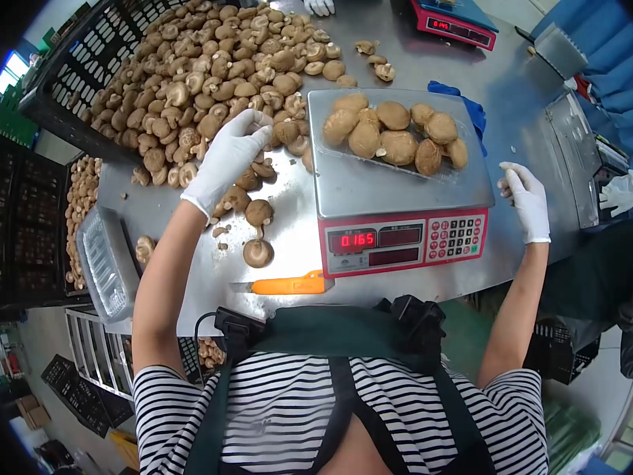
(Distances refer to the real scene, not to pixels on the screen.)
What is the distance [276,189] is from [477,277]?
440 mm

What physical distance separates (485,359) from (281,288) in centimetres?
36.8

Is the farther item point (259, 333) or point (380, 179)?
point (380, 179)

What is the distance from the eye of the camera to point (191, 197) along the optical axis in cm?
23.7

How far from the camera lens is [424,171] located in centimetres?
30.3

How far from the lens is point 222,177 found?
0.25 m

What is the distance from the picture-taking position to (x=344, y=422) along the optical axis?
15.0 cm

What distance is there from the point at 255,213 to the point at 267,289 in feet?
0.43

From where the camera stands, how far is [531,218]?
23.3 centimetres

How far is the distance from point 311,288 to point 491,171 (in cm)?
45.3

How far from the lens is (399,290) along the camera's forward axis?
41.5 centimetres

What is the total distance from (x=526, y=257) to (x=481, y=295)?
84.7 centimetres

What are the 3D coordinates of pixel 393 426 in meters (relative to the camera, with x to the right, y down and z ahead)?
(0.054, 0.140, 0.133)

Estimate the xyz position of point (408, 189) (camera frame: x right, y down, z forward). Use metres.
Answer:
(0.130, -0.069, 0.324)

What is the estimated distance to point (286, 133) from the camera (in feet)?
1.31

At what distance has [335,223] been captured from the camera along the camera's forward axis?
13.73 inches

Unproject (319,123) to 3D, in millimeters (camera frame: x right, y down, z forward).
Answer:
(3, -171, 336)

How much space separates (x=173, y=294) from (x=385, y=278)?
345 millimetres

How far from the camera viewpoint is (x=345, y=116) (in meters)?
0.29
